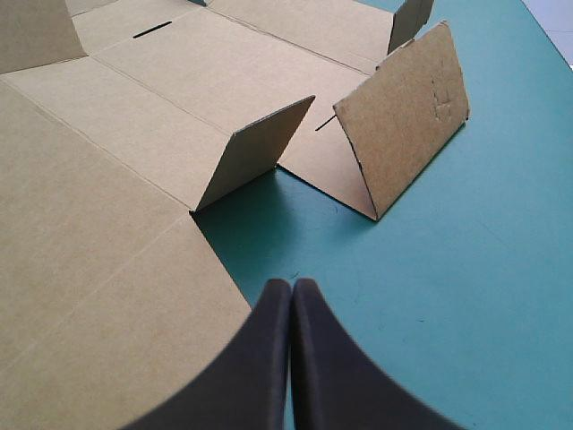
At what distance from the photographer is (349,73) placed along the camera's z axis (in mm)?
499

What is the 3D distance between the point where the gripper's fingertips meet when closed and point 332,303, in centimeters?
18.2

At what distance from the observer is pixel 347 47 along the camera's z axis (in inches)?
21.19

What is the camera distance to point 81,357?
26.4 cm

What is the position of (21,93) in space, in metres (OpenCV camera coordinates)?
(-0.261, -0.099, 0.441)

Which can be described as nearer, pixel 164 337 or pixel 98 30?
pixel 164 337

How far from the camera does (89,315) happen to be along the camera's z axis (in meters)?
0.282

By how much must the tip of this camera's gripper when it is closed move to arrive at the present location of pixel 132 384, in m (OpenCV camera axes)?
(-0.088, 0.077, 0.132)

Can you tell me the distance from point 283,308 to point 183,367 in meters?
0.189

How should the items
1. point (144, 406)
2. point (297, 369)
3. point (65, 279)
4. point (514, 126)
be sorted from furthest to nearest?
point (514, 126)
point (65, 279)
point (144, 406)
point (297, 369)

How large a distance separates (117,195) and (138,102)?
12.8 cm

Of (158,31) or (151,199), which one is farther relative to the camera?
(158,31)

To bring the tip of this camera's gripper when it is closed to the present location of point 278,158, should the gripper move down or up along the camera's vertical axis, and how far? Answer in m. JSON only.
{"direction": "up", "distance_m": 0.062}

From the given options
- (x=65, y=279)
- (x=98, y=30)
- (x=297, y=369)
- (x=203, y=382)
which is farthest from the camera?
(x=98, y=30)

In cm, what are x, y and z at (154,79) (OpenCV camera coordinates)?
(-13.9, -12.2, 47.2)

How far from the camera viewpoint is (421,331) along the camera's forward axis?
0.286m

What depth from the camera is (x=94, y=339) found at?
27.2cm

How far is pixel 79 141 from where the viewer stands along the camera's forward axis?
39.6cm

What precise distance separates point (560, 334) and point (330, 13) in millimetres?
471

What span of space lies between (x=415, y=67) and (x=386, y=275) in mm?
176

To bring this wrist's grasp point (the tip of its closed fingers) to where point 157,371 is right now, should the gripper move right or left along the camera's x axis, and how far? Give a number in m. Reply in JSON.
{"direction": "left", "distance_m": 0.076}

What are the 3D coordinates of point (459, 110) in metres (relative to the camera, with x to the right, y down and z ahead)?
(0.168, -0.080, 0.427)

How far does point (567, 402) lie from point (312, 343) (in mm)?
253

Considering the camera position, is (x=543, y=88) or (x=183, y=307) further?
(x=543, y=88)

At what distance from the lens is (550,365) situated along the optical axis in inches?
10.80

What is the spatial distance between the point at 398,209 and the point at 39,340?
26.8cm

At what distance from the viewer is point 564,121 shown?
45.4 centimetres
